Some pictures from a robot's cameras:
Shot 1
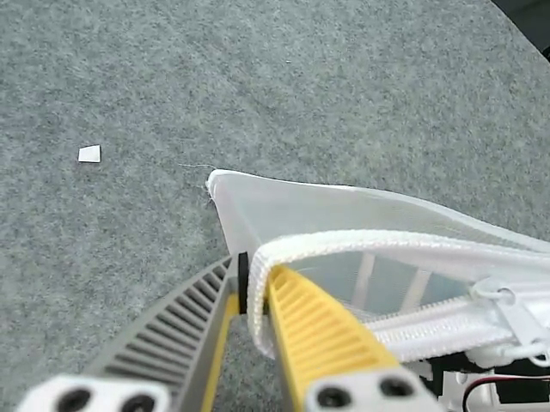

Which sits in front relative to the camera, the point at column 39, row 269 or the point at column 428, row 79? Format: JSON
{"value": "point at column 39, row 269"}
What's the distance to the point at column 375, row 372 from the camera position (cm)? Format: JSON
{"value_cm": 7.8}
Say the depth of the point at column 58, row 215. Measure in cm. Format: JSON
{"value_cm": 24.6}
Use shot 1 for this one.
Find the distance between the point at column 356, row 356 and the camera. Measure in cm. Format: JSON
{"value_cm": 8.5}
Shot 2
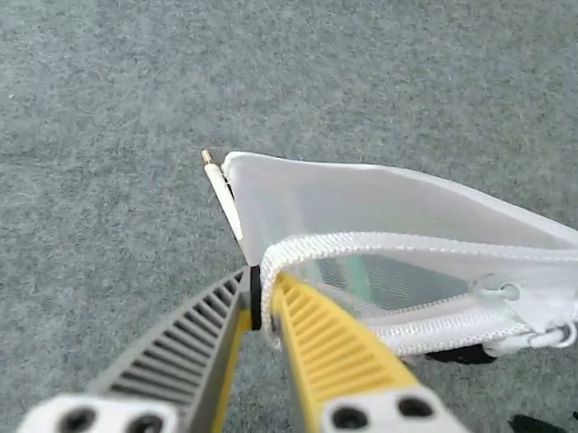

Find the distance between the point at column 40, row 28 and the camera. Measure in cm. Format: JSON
{"value_cm": 30.6}
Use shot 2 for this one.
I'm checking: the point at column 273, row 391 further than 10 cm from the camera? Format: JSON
{"value": true}
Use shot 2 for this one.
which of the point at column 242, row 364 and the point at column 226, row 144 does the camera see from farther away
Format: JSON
{"value": "point at column 226, row 144"}
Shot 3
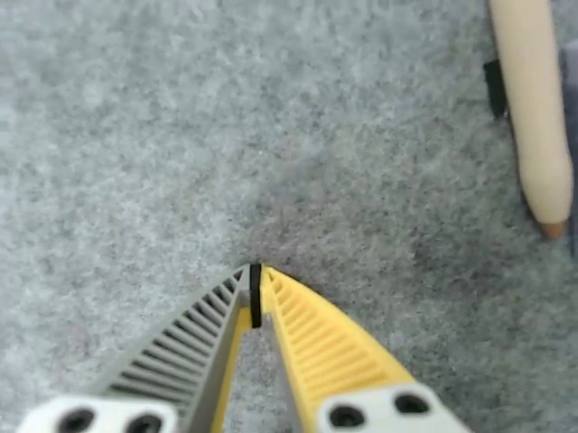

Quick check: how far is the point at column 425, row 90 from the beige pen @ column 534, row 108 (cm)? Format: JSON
{"value_cm": 2.4}
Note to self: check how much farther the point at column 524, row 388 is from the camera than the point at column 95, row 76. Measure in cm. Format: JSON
{"value_cm": 3.3}
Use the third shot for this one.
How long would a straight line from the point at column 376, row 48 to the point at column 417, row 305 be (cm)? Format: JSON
{"value_cm": 6.8}
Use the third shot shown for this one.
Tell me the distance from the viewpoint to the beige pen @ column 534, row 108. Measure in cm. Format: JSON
{"value_cm": 9.2}
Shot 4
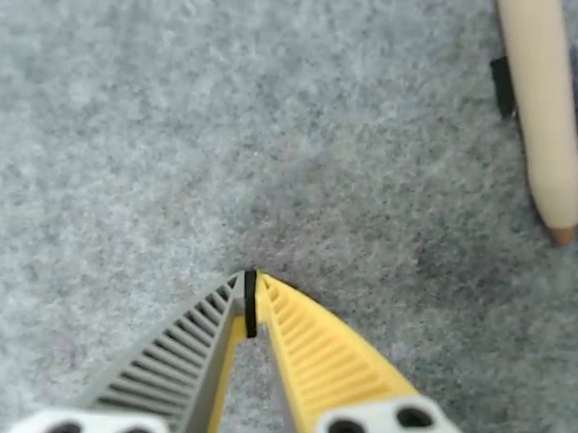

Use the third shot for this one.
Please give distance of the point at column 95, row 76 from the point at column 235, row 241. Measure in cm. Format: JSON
{"value_cm": 5.0}
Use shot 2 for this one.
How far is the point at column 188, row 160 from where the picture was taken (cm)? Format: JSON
{"value_cm": 29.6}
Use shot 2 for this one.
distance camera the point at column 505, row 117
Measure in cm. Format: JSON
{"value_cm": 37.6}
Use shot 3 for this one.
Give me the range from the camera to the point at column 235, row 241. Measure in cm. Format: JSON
{"value_cm": 10.6}
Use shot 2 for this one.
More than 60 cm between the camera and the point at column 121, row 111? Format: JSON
{"value": false}
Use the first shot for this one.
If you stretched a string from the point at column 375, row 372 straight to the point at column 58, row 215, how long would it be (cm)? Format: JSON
{"value_cm": 22.7}
